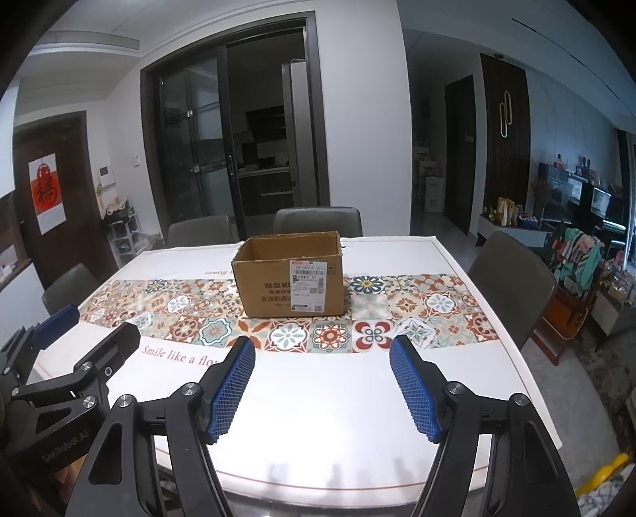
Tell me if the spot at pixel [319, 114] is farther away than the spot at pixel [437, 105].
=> Nope.
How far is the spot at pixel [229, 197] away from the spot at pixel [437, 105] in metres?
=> My estimate is 3.33 m.
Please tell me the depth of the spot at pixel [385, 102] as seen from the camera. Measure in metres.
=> It's about 1.28 m away.
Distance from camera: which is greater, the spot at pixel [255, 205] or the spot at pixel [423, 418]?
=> I'd go with the spot at pixel [255, 205].
